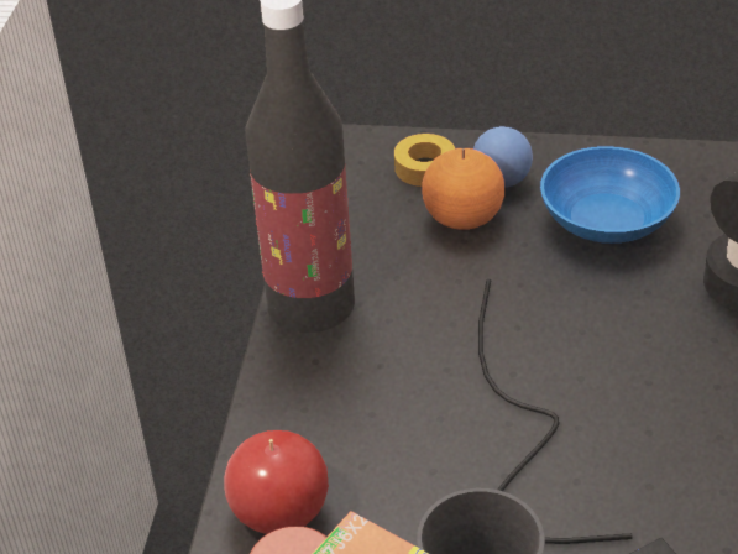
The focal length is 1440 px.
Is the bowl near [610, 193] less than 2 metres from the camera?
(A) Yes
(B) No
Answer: (A) Yes
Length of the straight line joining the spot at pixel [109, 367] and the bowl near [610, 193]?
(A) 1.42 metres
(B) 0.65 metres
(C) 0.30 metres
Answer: (B) 0.65 metres
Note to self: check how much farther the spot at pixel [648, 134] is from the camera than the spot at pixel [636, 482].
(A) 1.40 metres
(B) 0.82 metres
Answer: (A) 1.40 metres
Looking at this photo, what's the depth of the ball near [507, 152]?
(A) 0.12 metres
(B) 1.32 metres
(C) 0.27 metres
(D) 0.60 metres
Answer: (B) 1.32 metres
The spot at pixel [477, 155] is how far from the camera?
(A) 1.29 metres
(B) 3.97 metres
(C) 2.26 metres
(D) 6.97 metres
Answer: (A) 1.29 metres
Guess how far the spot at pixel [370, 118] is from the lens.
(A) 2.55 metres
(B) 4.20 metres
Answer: (A) 2.55 metres
